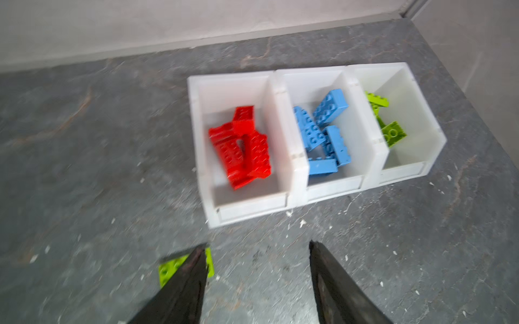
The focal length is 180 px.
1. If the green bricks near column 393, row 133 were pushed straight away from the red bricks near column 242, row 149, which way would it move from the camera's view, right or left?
Right
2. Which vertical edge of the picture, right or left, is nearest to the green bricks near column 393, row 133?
Right
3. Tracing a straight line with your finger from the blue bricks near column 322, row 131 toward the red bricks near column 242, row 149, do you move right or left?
Left
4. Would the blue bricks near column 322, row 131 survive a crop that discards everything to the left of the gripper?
Yes
